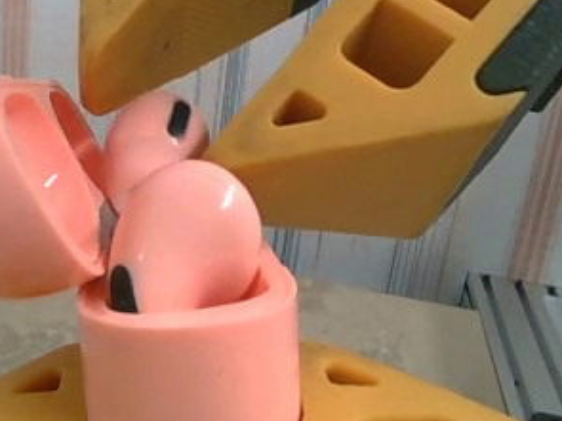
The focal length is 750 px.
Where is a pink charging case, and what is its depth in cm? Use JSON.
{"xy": [6, 176], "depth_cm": 7.4}
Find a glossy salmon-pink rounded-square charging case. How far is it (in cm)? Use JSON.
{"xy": [191, 391], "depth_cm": 6.3}
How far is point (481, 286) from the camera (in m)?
0.689
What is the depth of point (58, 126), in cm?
8.4
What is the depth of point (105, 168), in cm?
8.5
